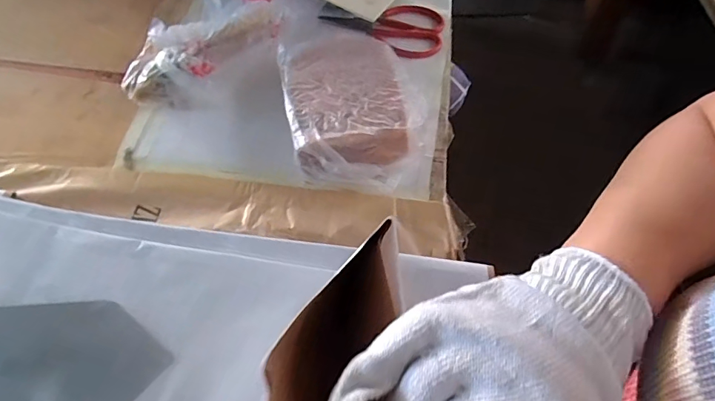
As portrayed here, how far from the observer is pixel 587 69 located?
150.9cm

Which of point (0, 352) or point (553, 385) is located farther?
point (0, 352)

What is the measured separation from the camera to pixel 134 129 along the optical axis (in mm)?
487

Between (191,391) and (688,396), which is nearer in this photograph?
(688,396)

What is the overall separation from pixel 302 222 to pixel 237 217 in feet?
0.216

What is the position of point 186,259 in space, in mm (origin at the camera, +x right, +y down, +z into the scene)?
(-144, 49, 369)

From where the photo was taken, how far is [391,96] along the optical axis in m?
0.442

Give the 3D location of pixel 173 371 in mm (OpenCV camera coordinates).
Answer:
(-135, 126, 326)

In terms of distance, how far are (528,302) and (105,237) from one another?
33.7 centimetres

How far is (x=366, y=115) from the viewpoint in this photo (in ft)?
1.422

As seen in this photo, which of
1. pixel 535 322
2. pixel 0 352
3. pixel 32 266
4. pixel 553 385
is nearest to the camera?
pixel 553 385

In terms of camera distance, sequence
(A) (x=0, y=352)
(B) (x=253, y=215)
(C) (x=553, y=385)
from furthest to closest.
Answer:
1. (B) (x=253, y=215)
2. (A) (x=0, y=352)
3. (C) (x=553, y=385)

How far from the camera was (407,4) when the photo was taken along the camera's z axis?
0.605 metres

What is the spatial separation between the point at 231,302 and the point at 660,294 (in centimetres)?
29.7

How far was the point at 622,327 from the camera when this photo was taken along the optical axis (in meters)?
0.222

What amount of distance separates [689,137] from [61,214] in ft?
1.614

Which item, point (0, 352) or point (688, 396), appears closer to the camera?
point (688, 396)

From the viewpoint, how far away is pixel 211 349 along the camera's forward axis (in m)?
0.337

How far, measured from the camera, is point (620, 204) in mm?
282

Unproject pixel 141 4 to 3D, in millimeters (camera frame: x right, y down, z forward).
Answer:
(-312, -283, 625)

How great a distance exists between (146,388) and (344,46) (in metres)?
0.387

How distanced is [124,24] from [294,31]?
0.886 ft

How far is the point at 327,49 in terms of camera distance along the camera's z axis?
1.638ft
